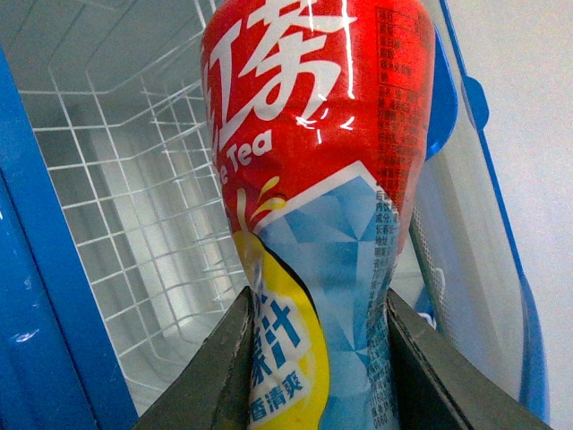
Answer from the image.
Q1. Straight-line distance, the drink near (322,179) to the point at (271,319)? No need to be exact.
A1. 30 mm.

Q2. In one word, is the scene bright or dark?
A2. Bright

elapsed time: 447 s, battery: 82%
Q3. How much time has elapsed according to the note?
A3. 447 s

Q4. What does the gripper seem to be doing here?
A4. Handling a packaged drink

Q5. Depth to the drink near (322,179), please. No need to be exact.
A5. 69 mm.

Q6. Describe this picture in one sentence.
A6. A dark gripper is at a shiny red, blue and yellow tea package, with a white wire rack and blue edges behind it.

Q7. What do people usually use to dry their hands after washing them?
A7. A towel

